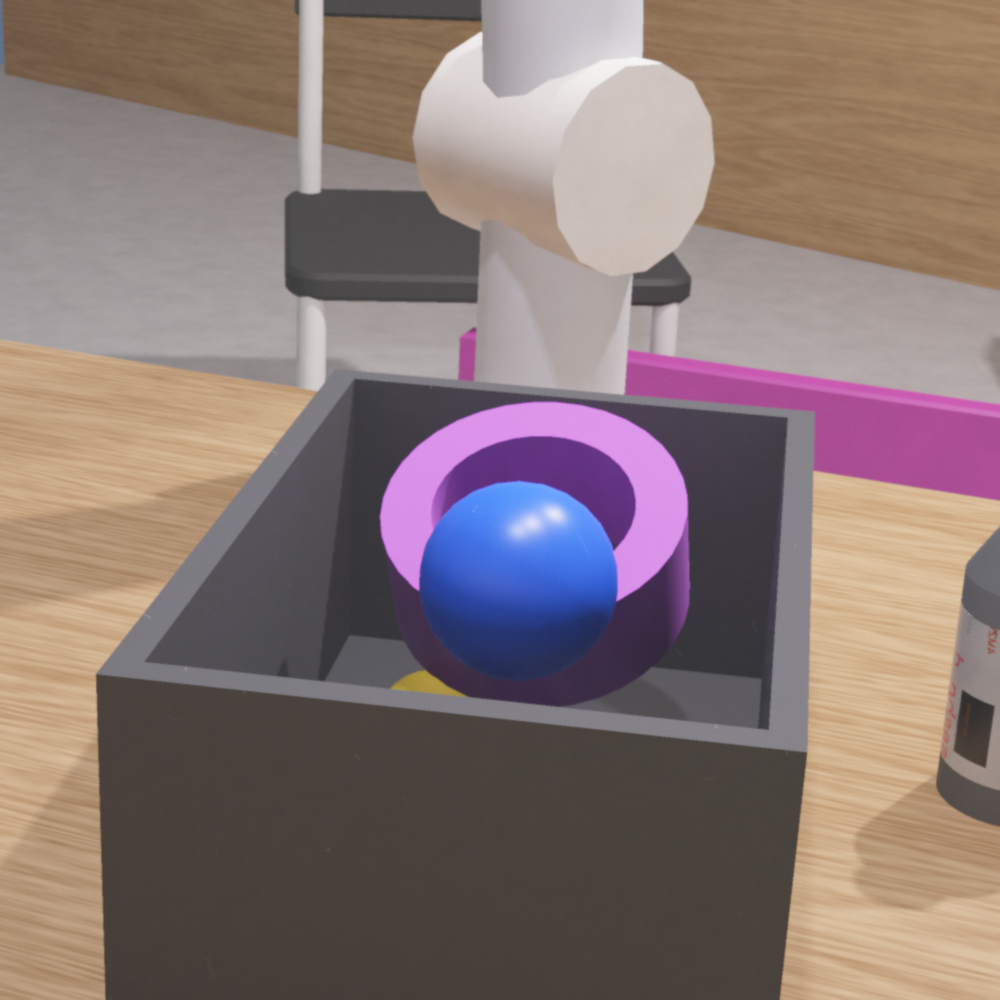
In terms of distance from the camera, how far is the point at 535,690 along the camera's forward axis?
0.735 meters

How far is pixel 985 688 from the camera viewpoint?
744mm

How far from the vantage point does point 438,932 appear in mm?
586

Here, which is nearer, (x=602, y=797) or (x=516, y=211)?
(x=602, y=797)

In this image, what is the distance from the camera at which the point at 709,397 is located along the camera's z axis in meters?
2.096

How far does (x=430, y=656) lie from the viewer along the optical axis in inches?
29.46

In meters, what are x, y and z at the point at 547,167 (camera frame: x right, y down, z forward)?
(0.022, -0.156, 0.949)

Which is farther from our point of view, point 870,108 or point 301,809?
point 870,108

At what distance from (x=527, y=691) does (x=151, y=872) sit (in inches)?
7.29

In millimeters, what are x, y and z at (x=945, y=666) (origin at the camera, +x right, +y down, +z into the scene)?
(195, 73, 886)

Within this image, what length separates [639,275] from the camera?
2177 mm

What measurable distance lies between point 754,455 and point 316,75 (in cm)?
170.9

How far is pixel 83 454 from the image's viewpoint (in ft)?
3.566

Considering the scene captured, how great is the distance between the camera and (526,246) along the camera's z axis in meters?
0.998

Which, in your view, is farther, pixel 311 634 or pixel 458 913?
pixel 311 634

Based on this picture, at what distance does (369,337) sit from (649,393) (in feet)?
4.817

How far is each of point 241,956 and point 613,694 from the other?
0.902 feet
